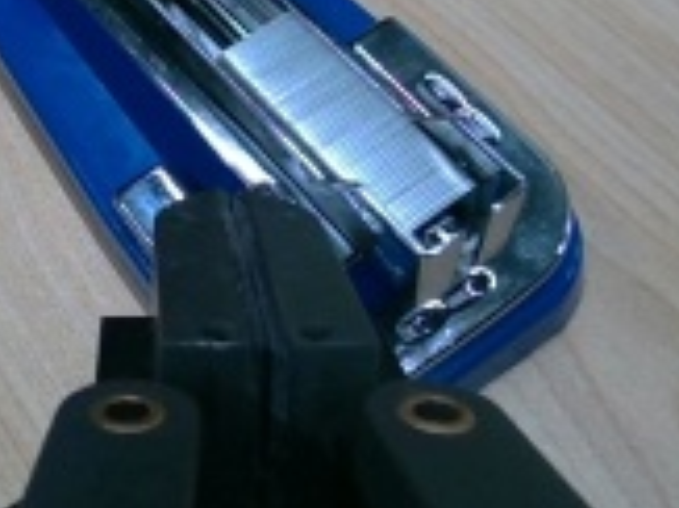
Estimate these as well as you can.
> Which sits closer to the camera, the surface at <339, 385> or the surface at <651, 22>, in this frame?
The surface at <339, 385>
> From the camera, how far is the surface at <560, 435>? Roughly is fine.
5 inches
> Could you check if the surface at <543, 331> is closer to the camera than 3 inches?
Nope
> The surface at <272, 135> further away than the surface at <97, 447>?
Yep
